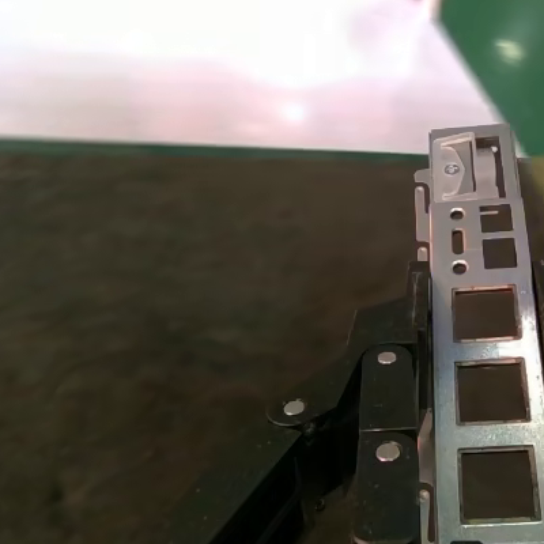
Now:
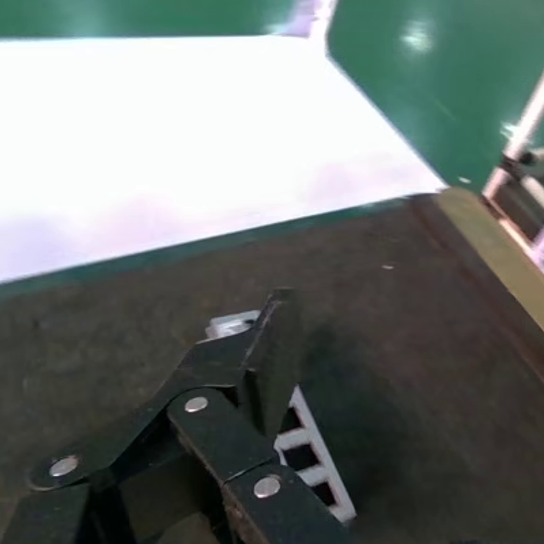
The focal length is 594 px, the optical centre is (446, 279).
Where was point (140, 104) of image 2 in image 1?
[248, 23]
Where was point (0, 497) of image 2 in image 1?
[40, 340]
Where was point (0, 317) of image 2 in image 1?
[77, 170]
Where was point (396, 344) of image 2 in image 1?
hidden
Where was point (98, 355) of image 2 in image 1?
[164, 230]
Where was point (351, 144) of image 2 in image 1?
[444, 107]
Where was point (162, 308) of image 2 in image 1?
[236, 200]
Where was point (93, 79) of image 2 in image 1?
out of view
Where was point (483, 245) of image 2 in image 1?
out of view
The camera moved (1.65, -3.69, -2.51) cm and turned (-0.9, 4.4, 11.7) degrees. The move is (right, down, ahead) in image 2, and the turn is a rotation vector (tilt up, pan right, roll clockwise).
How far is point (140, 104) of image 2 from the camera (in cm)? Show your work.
In image 1: (248, 23)
Lens distortion: small
Corrected for the turn = (248, 23) rotated by (0.9, -4.4, -11.7) degrees = (143, 55)
Parallax in y = 55 - 104 = -49 px
Pixels from centre = 55 - 279 = -224 px
Depth = (focal length × move down - pixels from centre × move ahead) / parallax = (594 × (-3.69) - (-224) × (-2.51)) / (-49) = (-2191.86 - 562.24) / (-49) = -2754.1 / (-49) = 56.2 cm
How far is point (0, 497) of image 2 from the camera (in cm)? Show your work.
In image 1: (40, 340)
Lens distortion: too large to triangulate
Depth by eye ≈ 24.8 cm
